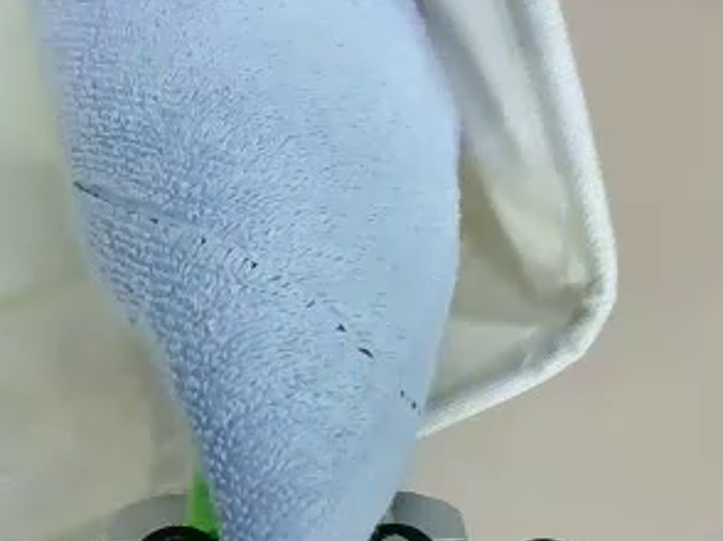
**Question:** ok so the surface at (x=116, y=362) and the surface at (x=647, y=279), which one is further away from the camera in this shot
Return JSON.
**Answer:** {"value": "surface at (x=647, y=279)"}

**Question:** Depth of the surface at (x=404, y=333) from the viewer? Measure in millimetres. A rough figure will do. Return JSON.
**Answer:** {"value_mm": 130}

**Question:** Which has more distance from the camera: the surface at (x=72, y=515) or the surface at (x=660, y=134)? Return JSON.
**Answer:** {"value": "surface at (x=660, y=134)"}

